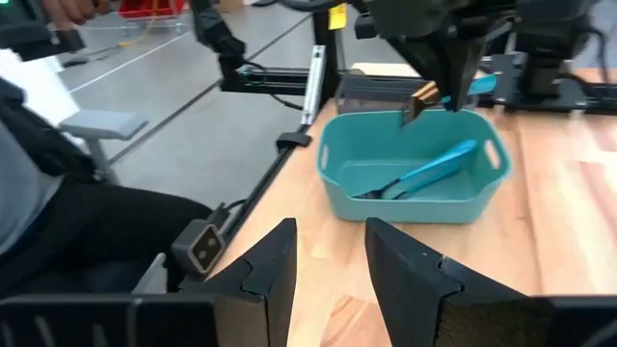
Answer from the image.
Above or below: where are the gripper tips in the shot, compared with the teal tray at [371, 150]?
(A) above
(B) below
B
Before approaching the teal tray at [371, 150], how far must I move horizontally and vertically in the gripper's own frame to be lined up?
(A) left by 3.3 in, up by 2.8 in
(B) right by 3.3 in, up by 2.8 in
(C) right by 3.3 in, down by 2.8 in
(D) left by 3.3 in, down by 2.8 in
C
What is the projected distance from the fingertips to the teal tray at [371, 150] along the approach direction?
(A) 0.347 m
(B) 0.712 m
A
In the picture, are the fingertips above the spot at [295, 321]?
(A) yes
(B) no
A
